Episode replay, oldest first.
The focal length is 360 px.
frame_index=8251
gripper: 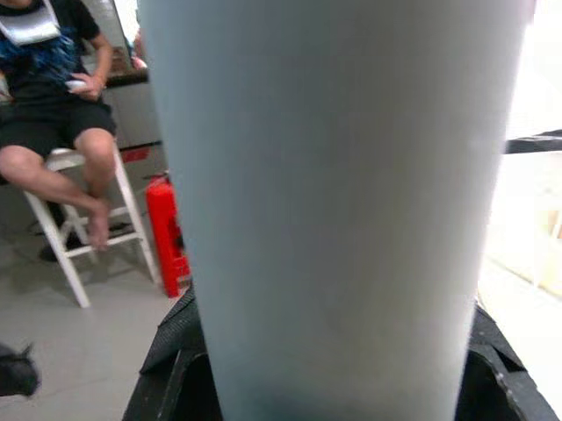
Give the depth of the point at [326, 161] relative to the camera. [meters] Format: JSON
{"answer_m": 0.043}
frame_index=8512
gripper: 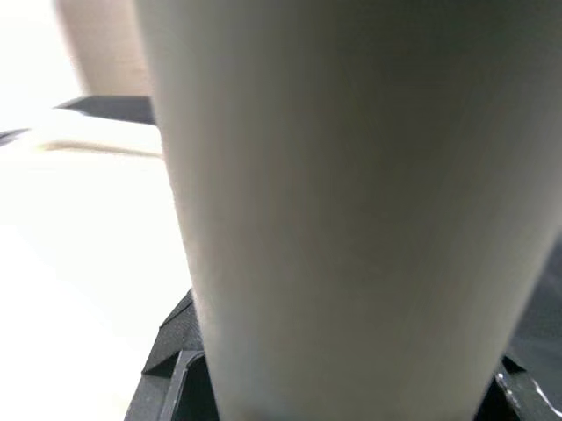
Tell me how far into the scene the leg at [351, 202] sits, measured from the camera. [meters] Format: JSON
{"answer_m": 0.040}
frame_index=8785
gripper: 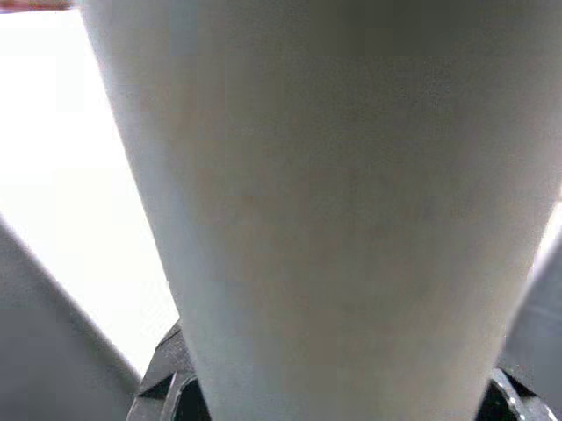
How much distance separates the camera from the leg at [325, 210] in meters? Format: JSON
{"answer_m": 0.042}
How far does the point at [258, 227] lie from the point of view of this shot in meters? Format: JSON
{"answer_m": 0.044}
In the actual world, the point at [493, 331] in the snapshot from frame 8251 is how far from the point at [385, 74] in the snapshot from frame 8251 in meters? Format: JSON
{"answer_m": 0.054}
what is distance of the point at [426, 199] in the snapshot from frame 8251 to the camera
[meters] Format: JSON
{"answer_m": 0.046}
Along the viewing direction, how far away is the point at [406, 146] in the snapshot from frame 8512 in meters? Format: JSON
{"answer_m": 0.037}
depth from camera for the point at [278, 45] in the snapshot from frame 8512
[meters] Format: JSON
{"answer_m": 0.034}
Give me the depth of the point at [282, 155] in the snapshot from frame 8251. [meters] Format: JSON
{"answer_m": 0.043}
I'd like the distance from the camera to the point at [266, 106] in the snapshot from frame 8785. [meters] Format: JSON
{"answer_m": 0.038}
